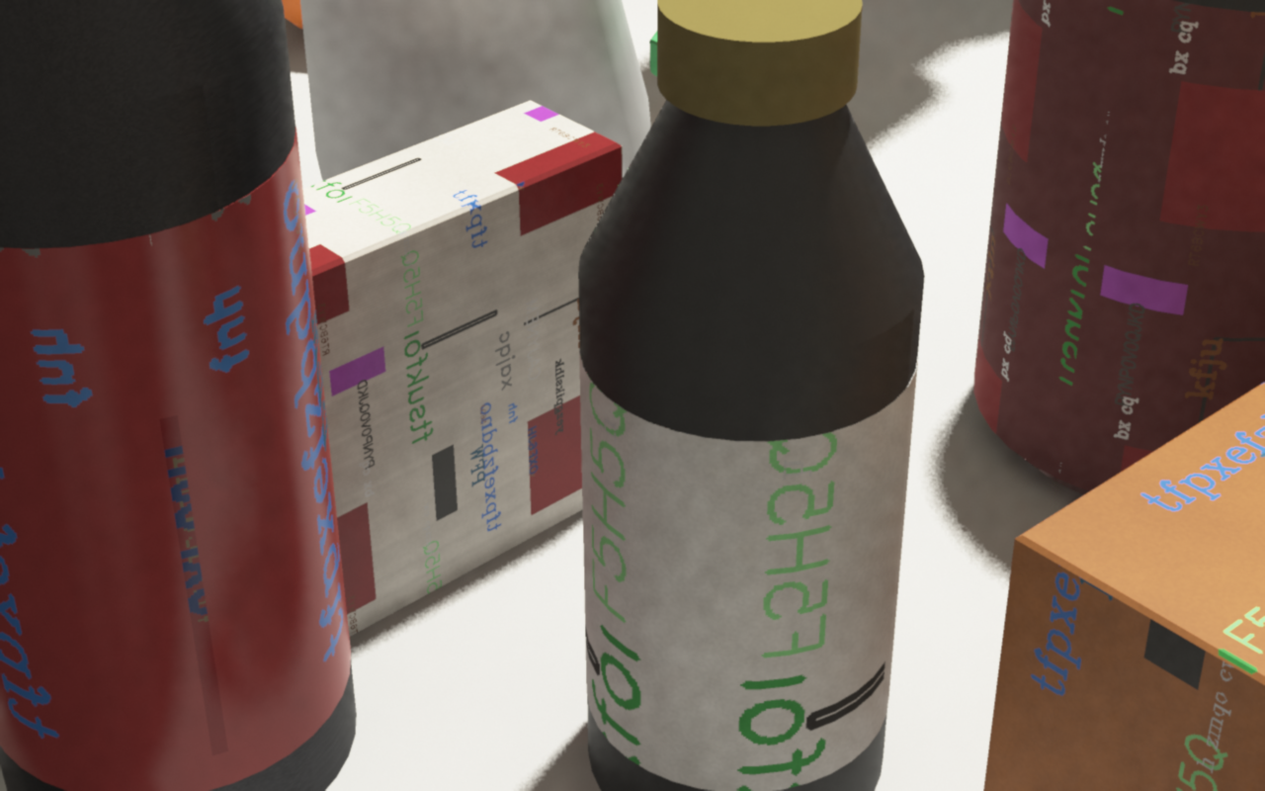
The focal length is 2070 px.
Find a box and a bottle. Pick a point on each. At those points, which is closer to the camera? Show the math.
Box: pixel (454, 346), depth ≈ 39.6 cm
Bottle: pixel (746, 417), depth ≈ 31.0 cm
Comparison: 31.0 < 39.6
Closer to the camera: bottle
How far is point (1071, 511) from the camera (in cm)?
32.4
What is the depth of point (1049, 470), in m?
0.445
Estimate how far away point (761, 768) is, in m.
0.350
